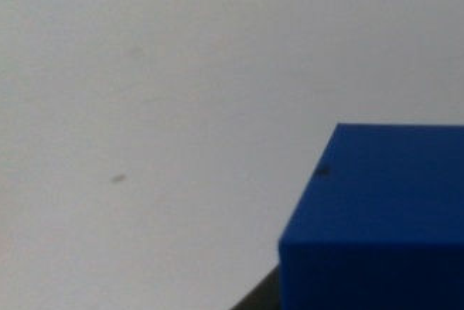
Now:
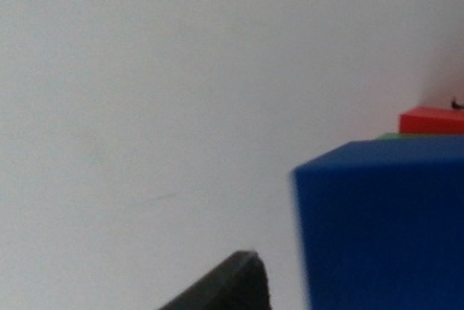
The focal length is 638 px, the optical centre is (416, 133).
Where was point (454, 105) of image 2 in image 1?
out of view
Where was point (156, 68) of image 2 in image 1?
out of view
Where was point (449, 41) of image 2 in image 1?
out of view
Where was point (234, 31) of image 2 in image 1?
out of view
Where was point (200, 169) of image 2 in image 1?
out of view
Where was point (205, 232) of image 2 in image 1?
out of view
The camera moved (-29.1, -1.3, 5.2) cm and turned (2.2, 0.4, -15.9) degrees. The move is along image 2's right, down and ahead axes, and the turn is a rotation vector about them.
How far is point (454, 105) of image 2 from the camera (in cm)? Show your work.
Same point in image 1: out of view, so can't triangulate
Depth by eye ≈ 26.1 cm
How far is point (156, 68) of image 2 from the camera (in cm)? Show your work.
Same point in image 1: out of view, so can't triangulate
Depth by eye ≈ 27.4 cm
